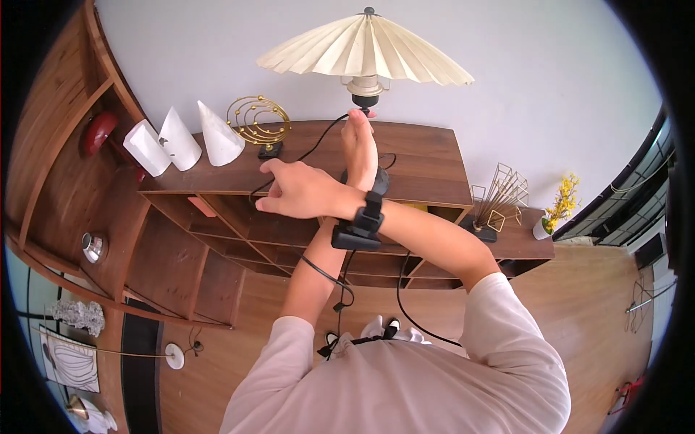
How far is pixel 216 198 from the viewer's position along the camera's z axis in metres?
0.785

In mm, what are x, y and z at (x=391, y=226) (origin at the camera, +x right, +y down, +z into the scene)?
(62, 9, 283)

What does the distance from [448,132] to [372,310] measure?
1.503 meters

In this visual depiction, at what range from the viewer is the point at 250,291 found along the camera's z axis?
64.19 inches

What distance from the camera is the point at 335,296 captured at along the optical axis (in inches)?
67.07

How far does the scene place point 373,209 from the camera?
0.276 metres

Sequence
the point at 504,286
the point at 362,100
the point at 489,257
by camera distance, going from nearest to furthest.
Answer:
the point at 504,286
the point at 489,257
the point at 362,100

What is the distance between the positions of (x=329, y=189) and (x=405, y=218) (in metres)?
0.105

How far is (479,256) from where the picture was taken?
27.8 centimetres

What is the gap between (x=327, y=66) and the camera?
170 mm

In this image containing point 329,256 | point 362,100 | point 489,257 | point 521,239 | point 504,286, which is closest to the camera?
point 504,286

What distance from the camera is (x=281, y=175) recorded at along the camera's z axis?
306mm

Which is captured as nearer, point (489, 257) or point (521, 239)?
point (489, 257)

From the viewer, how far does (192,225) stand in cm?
110.5

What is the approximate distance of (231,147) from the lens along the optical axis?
0.592m

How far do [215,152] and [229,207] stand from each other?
33.8 cm

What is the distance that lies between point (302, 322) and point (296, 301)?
4.6 cm

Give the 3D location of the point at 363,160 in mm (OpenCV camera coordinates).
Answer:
(31, -94, 348)

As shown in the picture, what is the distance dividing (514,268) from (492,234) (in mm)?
704

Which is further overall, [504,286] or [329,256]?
[329,256]

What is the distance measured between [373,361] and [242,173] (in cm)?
57.6

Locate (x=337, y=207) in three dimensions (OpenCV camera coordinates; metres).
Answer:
(-0.009, -0.015, 0.280)
